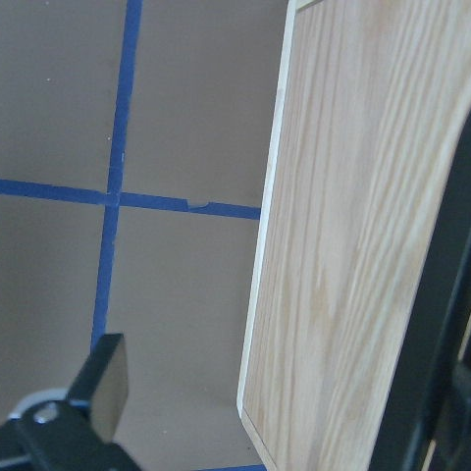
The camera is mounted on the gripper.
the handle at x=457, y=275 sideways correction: 1.6 inches right
